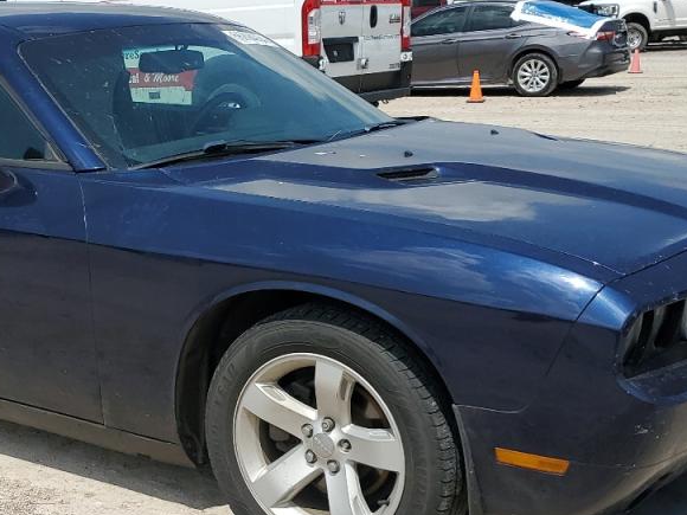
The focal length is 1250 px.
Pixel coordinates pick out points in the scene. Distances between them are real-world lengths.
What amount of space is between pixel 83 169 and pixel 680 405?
6.09ft

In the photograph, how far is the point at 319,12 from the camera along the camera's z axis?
12585mm

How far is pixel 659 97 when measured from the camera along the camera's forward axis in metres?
18.0

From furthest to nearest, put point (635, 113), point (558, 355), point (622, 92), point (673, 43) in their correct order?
point (673, 43) → point (622, 92) → point (635, 113) → point (558, 355)

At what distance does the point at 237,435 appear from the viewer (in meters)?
3.55

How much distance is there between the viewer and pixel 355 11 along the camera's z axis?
13.3 meters

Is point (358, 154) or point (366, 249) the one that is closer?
point (366, 249)

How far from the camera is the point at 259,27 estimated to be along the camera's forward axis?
1271 centimetres

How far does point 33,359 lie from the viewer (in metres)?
3.90

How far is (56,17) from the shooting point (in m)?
4.48

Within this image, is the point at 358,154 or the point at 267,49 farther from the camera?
the point at 267,49

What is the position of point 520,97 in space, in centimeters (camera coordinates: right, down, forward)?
(258, -237, 1910)

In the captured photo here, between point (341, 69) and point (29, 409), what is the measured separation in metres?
9.69

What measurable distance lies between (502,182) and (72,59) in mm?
1498

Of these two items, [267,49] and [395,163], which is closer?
[395,163]

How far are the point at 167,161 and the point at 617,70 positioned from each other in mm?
16008

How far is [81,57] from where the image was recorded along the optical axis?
418 cm

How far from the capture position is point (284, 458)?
3502mm

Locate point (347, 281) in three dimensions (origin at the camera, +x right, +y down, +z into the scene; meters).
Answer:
(0.01, 0.06, 3.26)

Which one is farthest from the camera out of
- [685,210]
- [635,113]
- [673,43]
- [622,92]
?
[673,43]

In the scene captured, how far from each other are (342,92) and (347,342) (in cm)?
193

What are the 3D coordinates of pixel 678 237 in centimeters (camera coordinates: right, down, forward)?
(85, -5, 336)

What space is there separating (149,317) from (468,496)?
1042 millimetres
